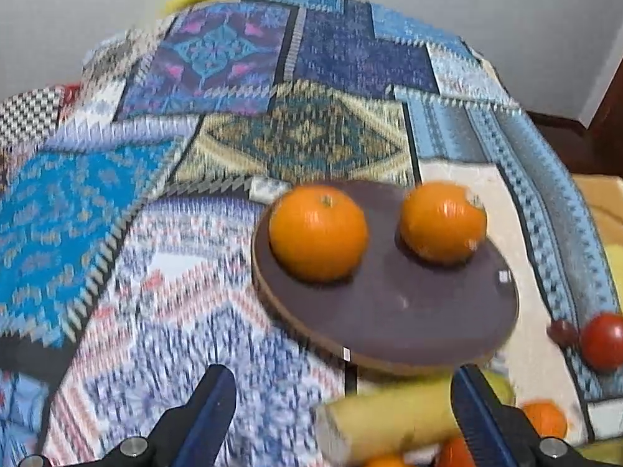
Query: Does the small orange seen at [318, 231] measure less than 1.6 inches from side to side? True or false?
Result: False
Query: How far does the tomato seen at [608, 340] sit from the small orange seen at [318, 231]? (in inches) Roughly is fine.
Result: My estimate is 9 inches.
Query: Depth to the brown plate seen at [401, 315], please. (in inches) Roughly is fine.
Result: 10 inches from the camera.
